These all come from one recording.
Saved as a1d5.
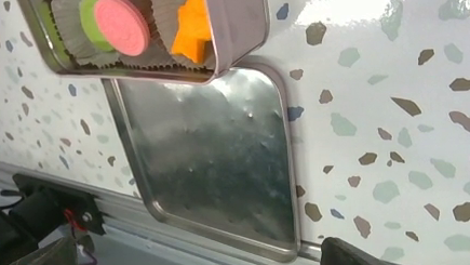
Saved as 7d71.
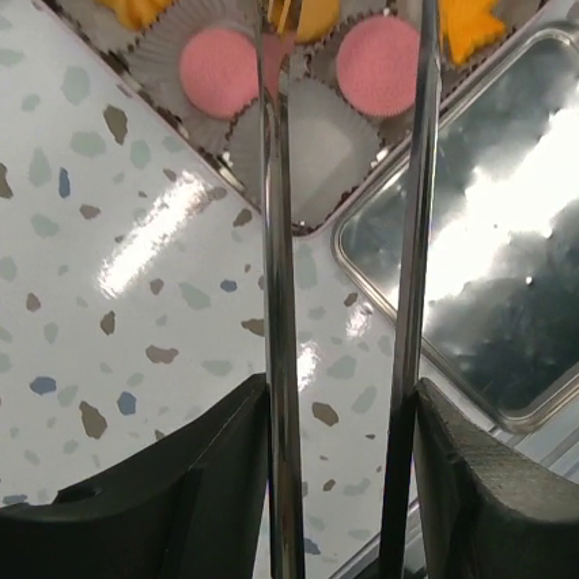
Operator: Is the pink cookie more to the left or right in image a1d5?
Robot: left
